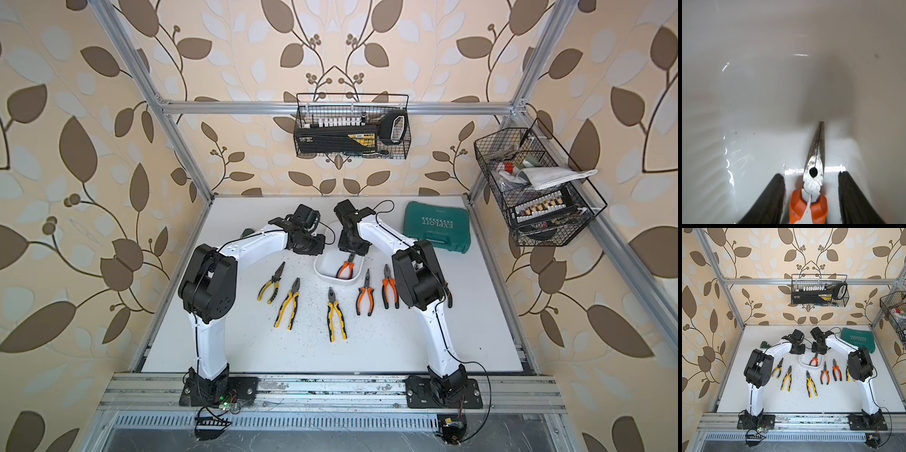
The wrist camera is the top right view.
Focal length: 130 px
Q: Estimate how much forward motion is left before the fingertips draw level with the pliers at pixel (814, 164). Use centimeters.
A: 1.7 cm.
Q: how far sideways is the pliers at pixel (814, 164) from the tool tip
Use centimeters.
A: 0.5 cm to the right.
